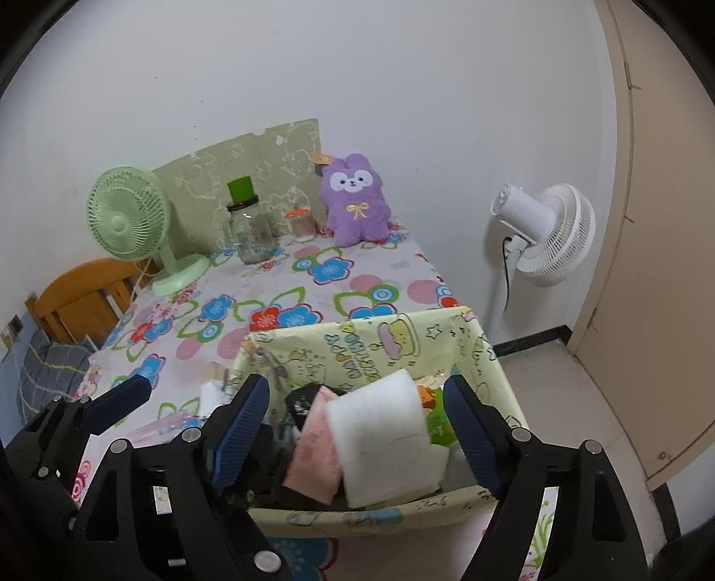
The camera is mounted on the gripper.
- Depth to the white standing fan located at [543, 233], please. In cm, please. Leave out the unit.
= 54.3
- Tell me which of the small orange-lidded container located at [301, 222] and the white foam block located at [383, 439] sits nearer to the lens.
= white foam block
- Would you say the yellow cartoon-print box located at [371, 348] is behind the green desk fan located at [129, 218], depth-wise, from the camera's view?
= No.
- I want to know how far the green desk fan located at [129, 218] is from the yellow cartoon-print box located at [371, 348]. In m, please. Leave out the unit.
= 0.521
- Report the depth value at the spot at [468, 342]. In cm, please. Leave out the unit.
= 20.8
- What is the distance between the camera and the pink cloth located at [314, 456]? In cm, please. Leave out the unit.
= 17.1
